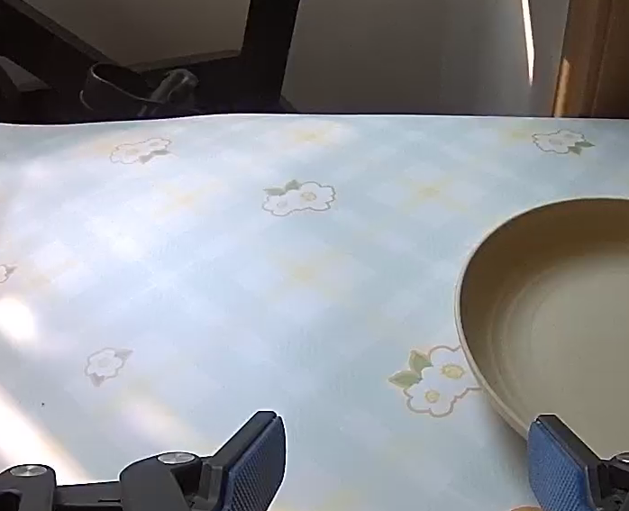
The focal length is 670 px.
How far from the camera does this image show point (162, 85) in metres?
0.722

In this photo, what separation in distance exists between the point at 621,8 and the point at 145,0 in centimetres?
81.1

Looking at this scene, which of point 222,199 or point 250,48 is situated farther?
point 250,48

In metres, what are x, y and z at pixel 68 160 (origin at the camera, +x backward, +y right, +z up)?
(-0.476, -0.185, 0.070)

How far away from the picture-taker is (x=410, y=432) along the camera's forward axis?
28.2 cm

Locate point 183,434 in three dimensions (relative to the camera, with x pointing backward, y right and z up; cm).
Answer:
(-28.7, -5.9, -7.8)

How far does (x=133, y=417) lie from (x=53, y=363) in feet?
0.196

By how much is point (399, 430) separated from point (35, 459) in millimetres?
165

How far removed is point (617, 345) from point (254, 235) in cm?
21.2

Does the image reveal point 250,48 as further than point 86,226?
Yes

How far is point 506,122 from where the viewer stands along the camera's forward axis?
0.497 m

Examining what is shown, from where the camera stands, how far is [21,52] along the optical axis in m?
0.801

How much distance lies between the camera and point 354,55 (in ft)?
3.686

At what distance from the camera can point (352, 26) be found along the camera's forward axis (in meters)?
1.094

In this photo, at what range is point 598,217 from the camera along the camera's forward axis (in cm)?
35.9

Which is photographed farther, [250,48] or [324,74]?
[324,74]

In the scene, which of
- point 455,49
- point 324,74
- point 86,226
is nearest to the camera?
point 86,226

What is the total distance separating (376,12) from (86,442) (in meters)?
0.956

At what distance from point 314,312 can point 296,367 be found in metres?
0.038

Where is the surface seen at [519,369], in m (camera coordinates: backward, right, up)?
(-0.300, 0.094, -0.053)

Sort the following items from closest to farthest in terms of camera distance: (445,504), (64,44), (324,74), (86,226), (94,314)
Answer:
(445,504)
(94,314)
(86,226)
(64,44)
(324,74)

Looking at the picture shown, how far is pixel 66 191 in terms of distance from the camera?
44.3cm

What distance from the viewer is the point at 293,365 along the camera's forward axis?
0.316 meters
